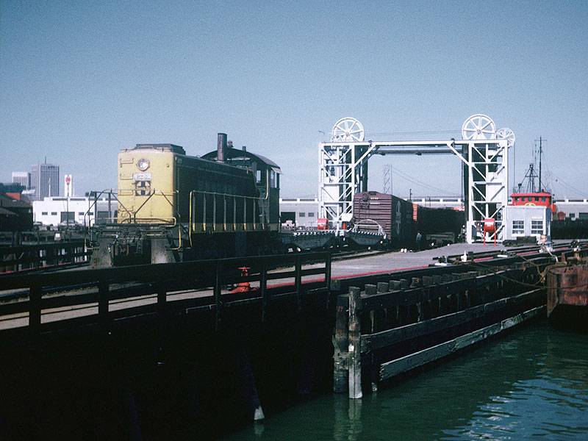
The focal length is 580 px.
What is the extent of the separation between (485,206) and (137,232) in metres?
42.2

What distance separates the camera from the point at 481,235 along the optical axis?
52.4m

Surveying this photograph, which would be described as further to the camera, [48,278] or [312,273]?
[312,273]

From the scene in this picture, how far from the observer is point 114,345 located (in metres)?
8.05

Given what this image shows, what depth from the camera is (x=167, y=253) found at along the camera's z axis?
1753 centimetres

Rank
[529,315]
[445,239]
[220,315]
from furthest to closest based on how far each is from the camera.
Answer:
1. [445,239]
2. [529,315]
3. [220,315]

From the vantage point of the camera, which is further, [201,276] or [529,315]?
[529,315]

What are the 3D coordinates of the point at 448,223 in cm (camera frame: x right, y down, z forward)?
(1445, 24, 5450)

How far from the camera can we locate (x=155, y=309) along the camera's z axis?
8992 millimetres

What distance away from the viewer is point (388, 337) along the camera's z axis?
1270cm

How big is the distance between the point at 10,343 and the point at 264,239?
58.2 ft

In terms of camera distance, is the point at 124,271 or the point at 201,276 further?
the point at 201,276

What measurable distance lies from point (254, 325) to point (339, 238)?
985 inches

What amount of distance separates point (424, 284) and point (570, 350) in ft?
17.8

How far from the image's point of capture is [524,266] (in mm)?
21359

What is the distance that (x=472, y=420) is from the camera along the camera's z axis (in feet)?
36.8

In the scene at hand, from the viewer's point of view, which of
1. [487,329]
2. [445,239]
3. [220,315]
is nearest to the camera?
[220,315]

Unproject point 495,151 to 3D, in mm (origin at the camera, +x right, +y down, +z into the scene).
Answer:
(17546, -5977, 50750)

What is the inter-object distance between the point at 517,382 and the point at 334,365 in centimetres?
486

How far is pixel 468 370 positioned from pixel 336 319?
4767mm

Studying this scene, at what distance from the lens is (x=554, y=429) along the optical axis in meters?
10.7

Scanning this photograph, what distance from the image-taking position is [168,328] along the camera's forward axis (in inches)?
349

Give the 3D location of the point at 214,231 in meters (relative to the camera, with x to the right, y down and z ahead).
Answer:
(-2.70, 0.36, 19.97)
